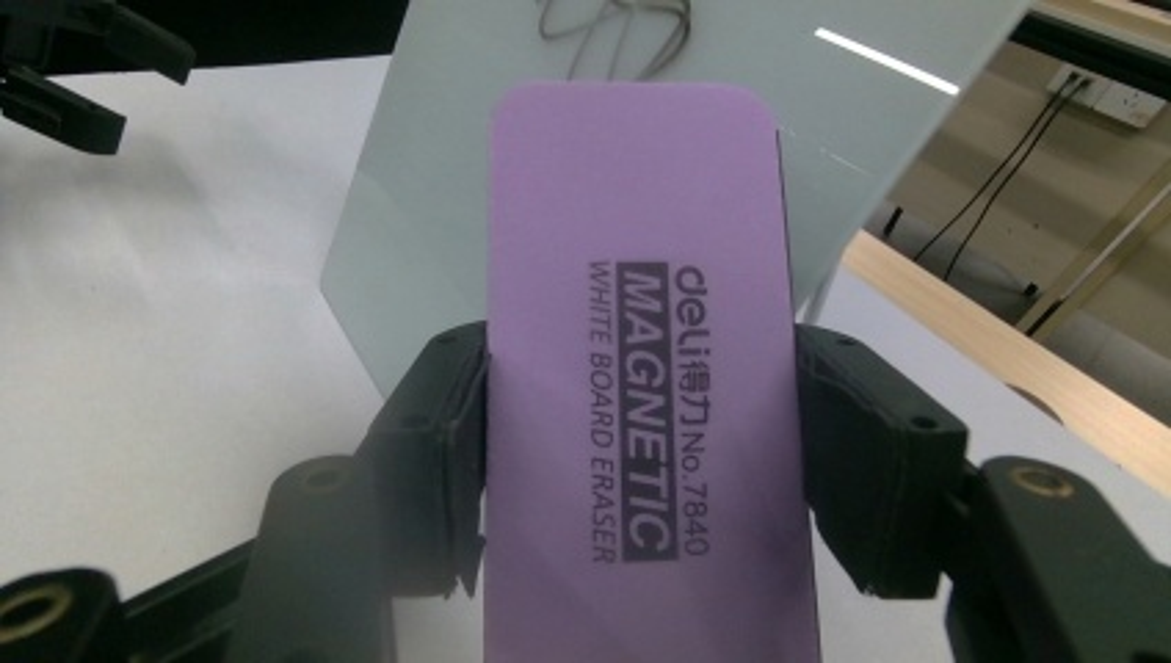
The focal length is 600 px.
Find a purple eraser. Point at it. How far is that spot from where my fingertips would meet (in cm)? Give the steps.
Where the fingertips would meet: at (631, 377), depth ≈ 11.2 cm
Purple eraser: at (647, 564), depth ≈ 8.8 cm
Ahead = object depth - fingertip depth = 8.8 - 11.2 = -2.4 cm
Right of the fingertips ≈ 0.0 cm
Down from the fingertips ≈ 2.6 cm
Straight-line distance = √(ahead² + right² + down²) = √((-2.4)² + 0.0² + 2.6²) = 3.5 cm
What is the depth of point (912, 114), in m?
0.126
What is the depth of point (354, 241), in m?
0.287
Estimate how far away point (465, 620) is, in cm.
20.9
